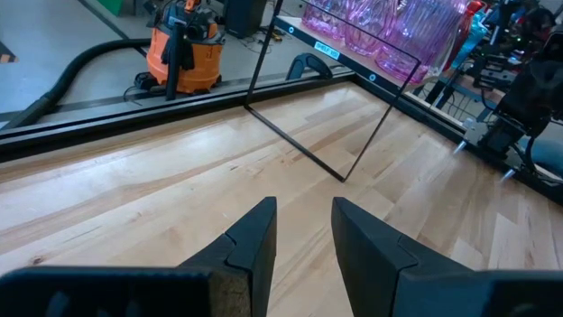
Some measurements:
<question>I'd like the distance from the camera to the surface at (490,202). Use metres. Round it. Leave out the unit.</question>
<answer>0.50</answer>
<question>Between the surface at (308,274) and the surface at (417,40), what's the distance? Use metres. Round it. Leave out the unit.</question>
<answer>0.28</answer>
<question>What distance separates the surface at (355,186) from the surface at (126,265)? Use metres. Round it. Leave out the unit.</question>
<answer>0.29</answer>
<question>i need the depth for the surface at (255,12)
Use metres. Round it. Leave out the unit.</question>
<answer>3.68</answer>
